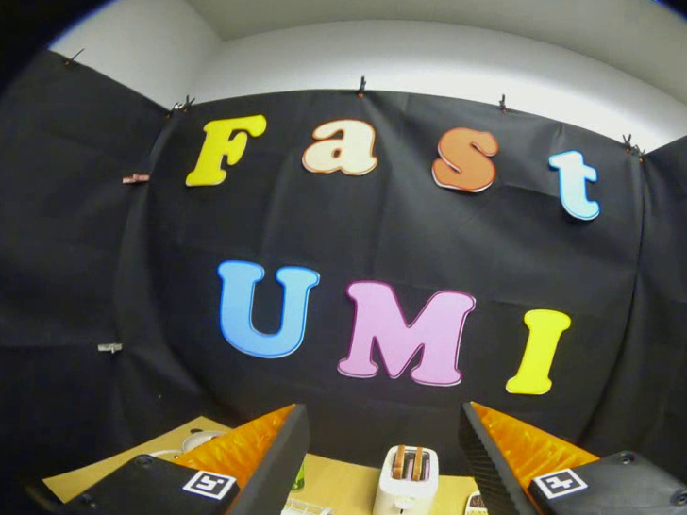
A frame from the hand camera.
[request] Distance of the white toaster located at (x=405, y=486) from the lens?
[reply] approximately 17.1 inches
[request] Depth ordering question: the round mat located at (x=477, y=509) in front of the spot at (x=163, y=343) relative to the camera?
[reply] yes
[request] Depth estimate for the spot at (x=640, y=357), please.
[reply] approximately 22.8 inches
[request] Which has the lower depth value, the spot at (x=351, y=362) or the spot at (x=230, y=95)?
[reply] the spot at (x=351, y=362)
